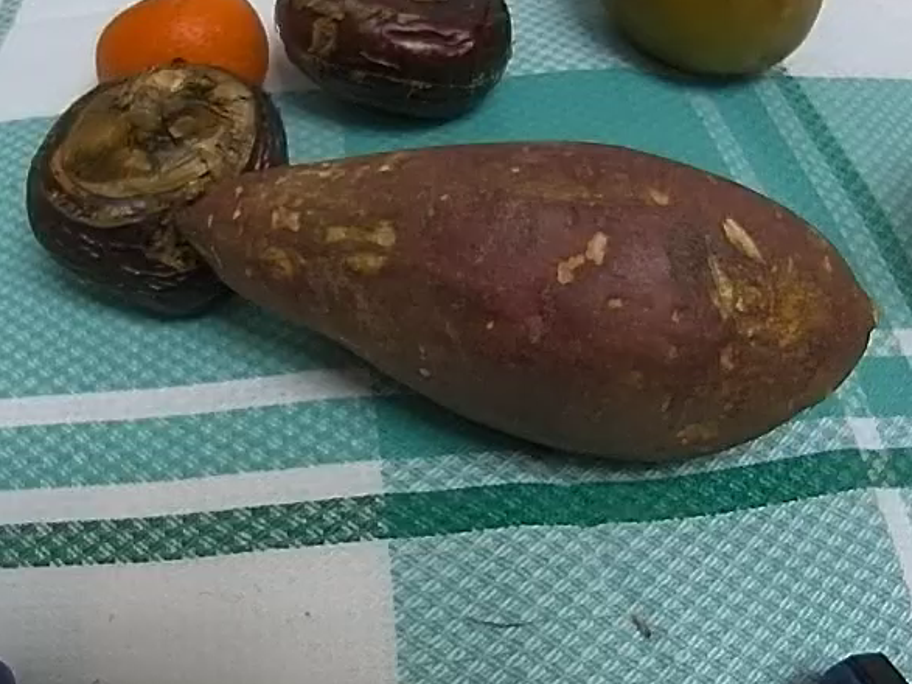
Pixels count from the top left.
**If the camera photo were rotated 180 degrees, which side of the dark shrivelled fruit at (148, 143) would the sweet potato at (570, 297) appear on: right or left?**
left

**To correct an aim that landed on the dark shrivelled fruit at (148, 143) when the sweet potato was the target, which way in the image should it move, left or right?**
right

**If a loop walks image rows from top to bottom, which of the sweet potato or the dark shrivelled fruit at (148, 143) does it hit first?**
the dark shrivelled fruit

